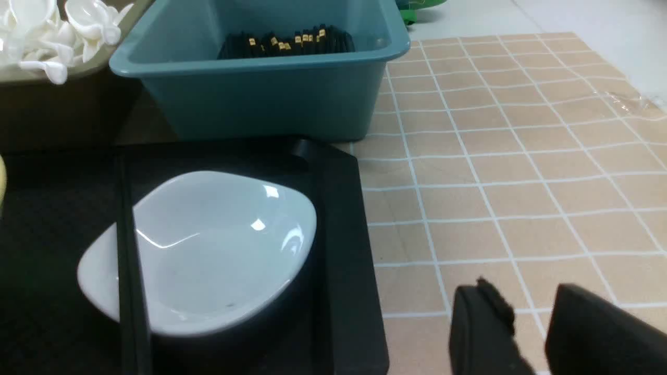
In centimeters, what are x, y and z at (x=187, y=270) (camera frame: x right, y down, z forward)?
(-9.9, 4.7, 30.3)

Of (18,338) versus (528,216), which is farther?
(528,216)

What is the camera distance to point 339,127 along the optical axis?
410 mm

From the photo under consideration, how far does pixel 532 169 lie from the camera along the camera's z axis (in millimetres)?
385

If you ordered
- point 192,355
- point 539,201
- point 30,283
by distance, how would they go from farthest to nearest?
point 539,201, point 30,283, point 192,355

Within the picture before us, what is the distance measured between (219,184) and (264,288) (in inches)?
3.93

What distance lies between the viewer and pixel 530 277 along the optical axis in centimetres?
29.8

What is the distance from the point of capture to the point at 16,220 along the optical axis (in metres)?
0.35

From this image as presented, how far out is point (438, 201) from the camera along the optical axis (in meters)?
0.36

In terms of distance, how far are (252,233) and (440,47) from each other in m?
0.38

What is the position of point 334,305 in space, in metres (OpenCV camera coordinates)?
(-0.004, 0.057, 0.248)

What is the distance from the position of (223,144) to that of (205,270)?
134 millimetres

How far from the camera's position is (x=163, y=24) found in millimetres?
443

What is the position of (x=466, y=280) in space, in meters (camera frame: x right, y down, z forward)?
(0.078, 0.053, 0.298)

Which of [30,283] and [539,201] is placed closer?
[30,283]

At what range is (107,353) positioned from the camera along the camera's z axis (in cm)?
26.3

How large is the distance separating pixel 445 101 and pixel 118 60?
0.30 m

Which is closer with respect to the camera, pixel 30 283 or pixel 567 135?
pixel 30 283

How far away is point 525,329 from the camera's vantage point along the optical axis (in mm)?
269

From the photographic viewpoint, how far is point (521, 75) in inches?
20.26

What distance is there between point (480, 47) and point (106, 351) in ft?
1.67

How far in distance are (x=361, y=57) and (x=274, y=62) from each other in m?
0.06

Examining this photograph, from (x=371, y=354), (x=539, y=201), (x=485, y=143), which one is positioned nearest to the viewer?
(x=371, y=354)
